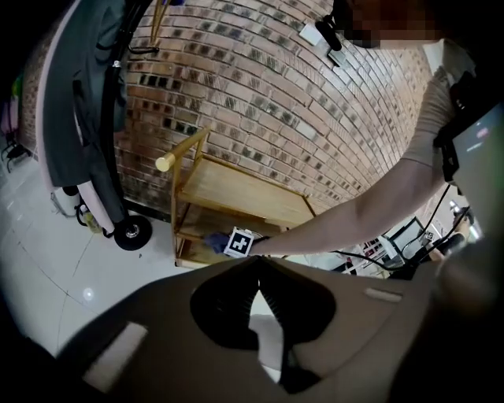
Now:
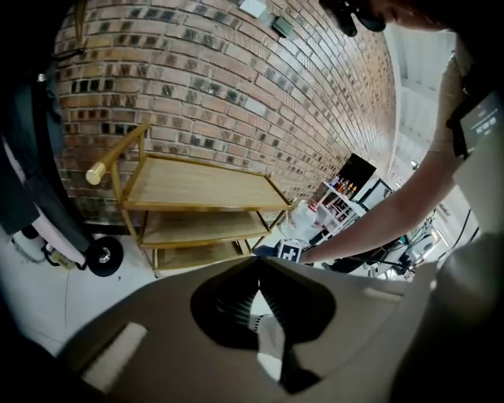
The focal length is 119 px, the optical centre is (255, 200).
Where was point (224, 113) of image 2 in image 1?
[277, 132]
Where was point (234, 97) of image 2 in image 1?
[288, 119]
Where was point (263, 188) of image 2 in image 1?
[299, 207]
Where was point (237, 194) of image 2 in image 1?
[276, 209]
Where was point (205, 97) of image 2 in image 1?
[262, 115]
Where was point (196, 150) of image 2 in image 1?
[245, 161]
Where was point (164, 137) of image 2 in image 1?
[220, 143]
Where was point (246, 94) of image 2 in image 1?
[299, 117]
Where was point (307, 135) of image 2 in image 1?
[350, 163]
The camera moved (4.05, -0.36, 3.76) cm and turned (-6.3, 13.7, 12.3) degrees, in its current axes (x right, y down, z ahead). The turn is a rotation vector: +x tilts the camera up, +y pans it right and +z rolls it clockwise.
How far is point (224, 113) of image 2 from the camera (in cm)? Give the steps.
Match in image 1: (277, 132)
Lens distortion: too large to triangulate
Depth by eye ~ 46.2 cm
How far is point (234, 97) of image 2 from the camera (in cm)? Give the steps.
Match in image 1: (288, 119)
Lens distortion: too large to triangulate
Depth by eye ~ 42.6 cm
